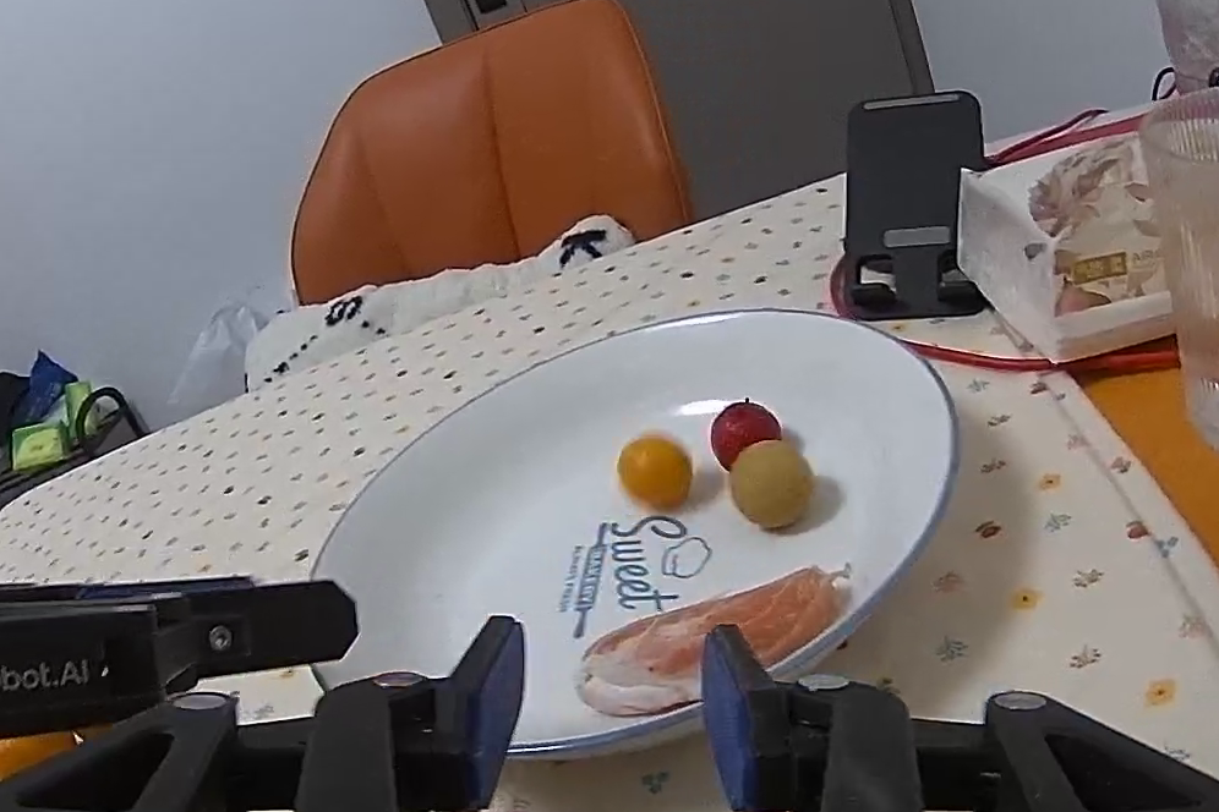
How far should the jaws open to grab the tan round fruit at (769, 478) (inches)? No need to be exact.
1
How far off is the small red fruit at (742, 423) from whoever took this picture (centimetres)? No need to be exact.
30
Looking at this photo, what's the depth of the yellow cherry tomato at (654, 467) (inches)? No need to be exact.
12
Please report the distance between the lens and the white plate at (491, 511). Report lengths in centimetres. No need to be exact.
33
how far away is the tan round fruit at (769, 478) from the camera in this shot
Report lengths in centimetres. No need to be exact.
27
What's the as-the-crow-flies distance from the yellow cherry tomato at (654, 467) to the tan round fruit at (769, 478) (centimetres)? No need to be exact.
4
